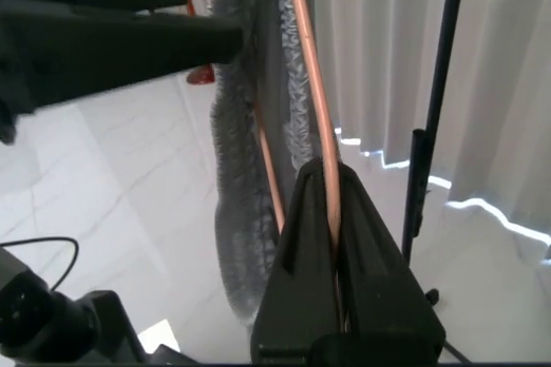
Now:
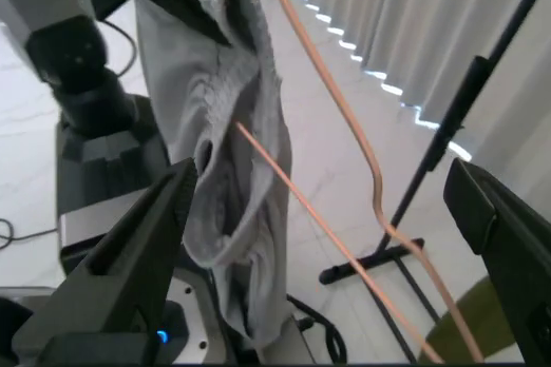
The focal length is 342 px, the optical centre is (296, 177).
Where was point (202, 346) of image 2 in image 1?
out of view
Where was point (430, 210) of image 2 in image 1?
[431, 253]
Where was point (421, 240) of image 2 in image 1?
[435, 291]
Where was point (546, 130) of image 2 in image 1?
[506, 142]
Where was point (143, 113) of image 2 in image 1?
[104, 319]
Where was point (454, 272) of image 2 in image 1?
[479, 313]
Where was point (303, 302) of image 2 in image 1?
out of view
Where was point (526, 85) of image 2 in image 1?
[471, 109]
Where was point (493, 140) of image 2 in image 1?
[463, 164]
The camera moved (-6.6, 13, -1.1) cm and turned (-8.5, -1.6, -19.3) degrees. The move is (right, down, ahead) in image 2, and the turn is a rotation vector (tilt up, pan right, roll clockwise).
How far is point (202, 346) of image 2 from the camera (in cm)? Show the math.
Match in image 1: out of view, so can't triangulate
Depth ≈ 33.5 cm
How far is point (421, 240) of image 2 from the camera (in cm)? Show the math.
Match in image 1: (435, 291)
Lens distortion: small
Corrected for the turn = (435, 291) rotated by (8.5, 1.6, 19.3) degrees = (404, 278)
Shift in y = 278 - 240 = 38 px
Pixels from centre = 278 - 177 = 101 px
Depth = (focal length · move down - pixels from centre · move ahead) / shift = (342 · 13 - 101 · (-1.1)) / 38 = (4446 - (-111.1)) / 38 = 4557.1 / 38 = 119.9 cm
